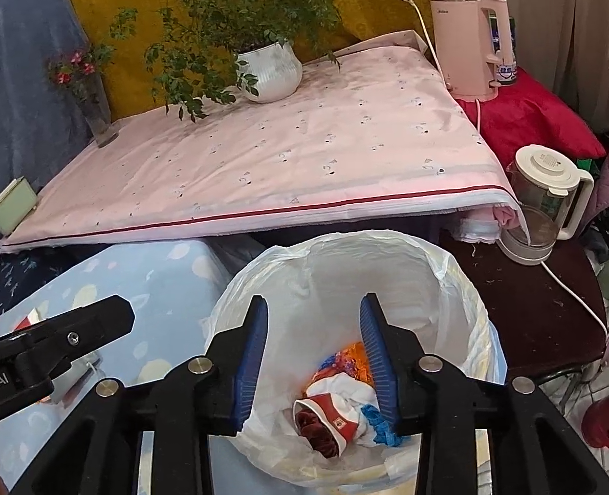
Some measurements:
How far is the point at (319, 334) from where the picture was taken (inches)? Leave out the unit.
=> 16.7
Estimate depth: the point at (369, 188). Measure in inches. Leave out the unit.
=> 14.1
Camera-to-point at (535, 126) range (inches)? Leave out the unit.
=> 20.3
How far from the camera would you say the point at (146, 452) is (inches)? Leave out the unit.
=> 9.0
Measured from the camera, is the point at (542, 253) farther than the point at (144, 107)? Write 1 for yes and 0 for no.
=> 0
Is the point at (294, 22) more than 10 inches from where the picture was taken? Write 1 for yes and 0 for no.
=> 1
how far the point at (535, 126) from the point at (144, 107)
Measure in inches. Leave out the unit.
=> 51.7
